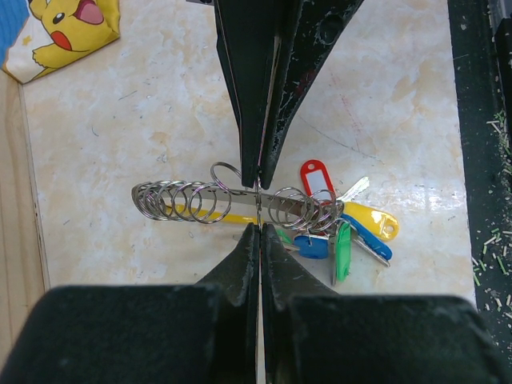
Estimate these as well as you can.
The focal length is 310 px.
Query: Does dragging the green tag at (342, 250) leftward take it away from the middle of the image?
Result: no
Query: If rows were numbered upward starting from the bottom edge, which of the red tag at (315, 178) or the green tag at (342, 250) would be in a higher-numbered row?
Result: the red tag
